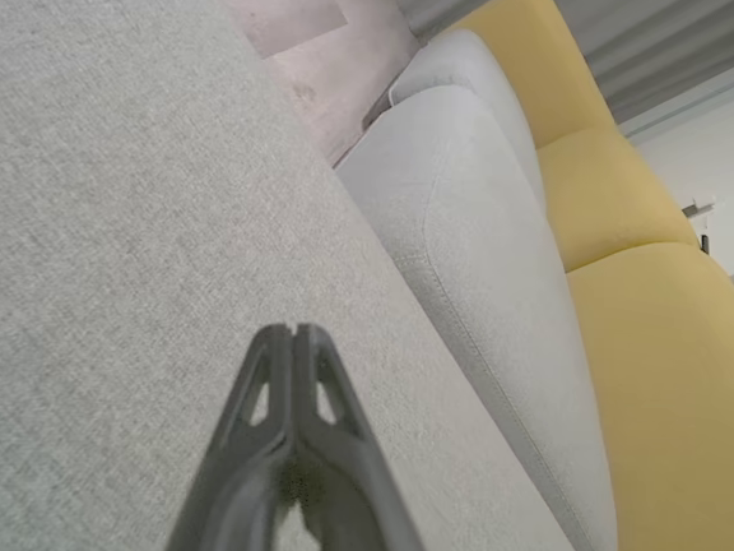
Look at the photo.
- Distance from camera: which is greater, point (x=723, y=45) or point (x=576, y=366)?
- point (x=723, y=45)
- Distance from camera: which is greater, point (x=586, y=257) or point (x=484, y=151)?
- point (x=586, y=257)
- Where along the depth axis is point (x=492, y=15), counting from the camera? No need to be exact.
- 9ft
